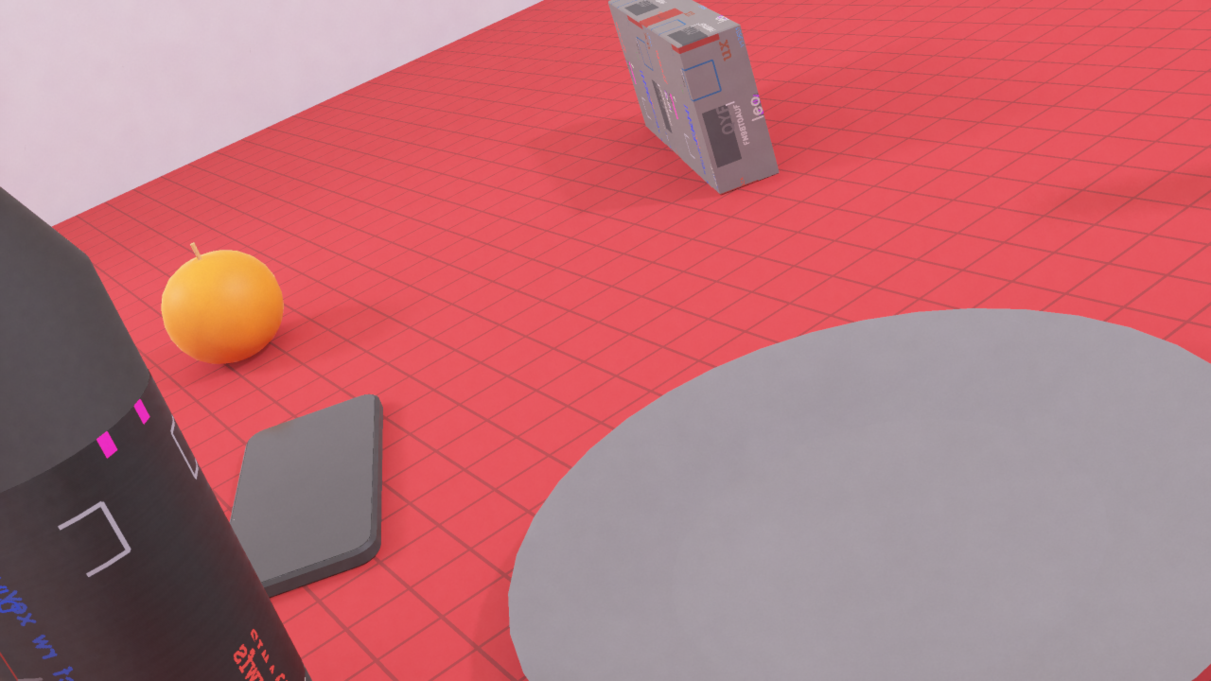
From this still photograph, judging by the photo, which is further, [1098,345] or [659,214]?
[659,214]

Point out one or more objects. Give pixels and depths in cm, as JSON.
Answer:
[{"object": "box", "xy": [696, 89], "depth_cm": 74.4}]

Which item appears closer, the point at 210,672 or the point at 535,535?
the point at 210,672

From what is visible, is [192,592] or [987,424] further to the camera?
[987,424]

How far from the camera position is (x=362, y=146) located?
1124 millimetres

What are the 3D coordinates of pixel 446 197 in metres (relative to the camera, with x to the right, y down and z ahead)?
(-0.112, -0.101, 0.930)

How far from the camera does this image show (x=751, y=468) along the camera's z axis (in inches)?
19.83

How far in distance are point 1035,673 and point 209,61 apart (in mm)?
1083

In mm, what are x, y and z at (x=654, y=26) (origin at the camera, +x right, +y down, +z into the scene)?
(29, -188, 788)

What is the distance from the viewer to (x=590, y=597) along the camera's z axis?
0.449 m

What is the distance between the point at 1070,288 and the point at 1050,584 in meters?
0.195

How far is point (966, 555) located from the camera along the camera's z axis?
423 millimetres

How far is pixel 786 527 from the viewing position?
1.525ft

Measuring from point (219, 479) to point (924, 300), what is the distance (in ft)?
1.139

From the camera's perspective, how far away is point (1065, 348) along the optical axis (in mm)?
487

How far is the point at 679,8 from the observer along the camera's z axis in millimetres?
808

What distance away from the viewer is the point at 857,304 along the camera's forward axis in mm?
603

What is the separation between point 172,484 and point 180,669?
51mm
